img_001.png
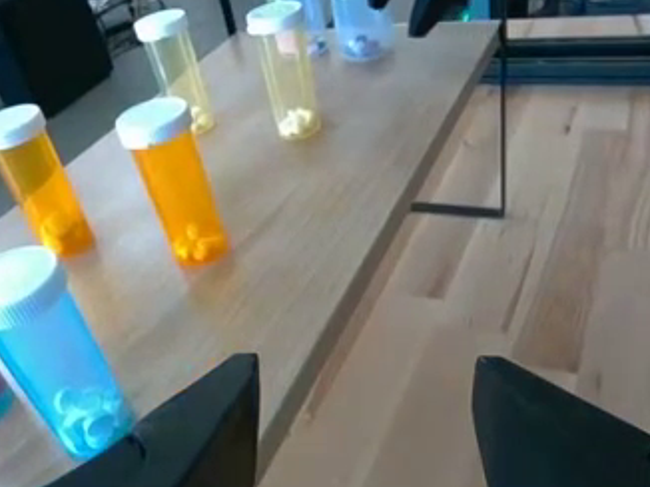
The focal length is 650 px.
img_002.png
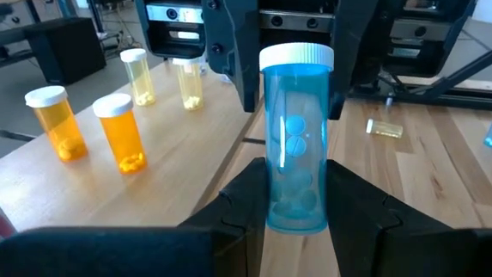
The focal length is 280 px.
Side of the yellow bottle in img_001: left.
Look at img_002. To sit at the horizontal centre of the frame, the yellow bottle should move right.
